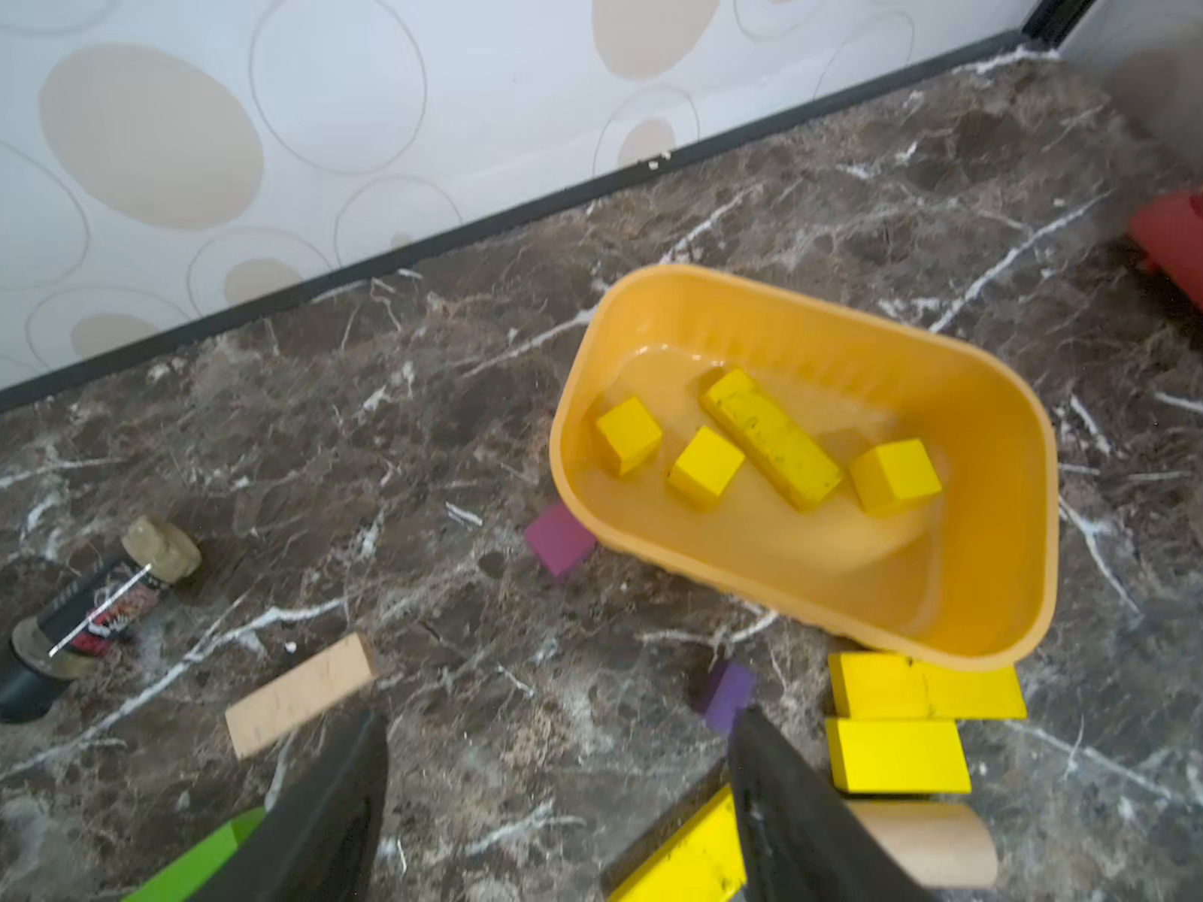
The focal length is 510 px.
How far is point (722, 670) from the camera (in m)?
0.26
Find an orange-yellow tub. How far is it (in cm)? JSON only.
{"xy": [931, 580], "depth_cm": 29.1}
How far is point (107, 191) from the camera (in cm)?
30.9
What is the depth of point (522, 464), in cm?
32.7
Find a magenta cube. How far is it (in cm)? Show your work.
Pixel: (560, 540)
Opposite edges: (539, 518), (579, 562)
Span in the image = √((579 − 539)² + (562 − 518)²) = 59 px
True span ≈ 3.2 cm
Depth = focal length × true span ÷ span in the image = 510 × 3.2 ÷ 59 = 27.7 cm
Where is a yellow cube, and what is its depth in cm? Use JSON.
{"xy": [896, 480], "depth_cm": 28.3}
